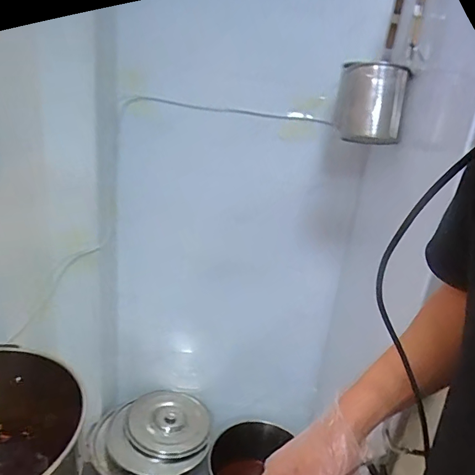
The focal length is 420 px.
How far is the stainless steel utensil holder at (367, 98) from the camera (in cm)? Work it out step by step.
Edge pixels: (372, 61), (372, 144)
Actual size ~ 18.6 cm
Apparent size = 144 - 61 = 83 px
Distance = focal length * actual size / apparent size = 420 * 18.6 / 83 = 94.1 cm
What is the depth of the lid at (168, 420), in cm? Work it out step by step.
Edge pixels: (126, 423), (211, 423)
Actual size ~ 29.5 cm
Apparent size = 211 - 126 = 85 px
Distance = focal length * actual size / apparent size = 420 * 29.5 / 85 = 145.8 cm
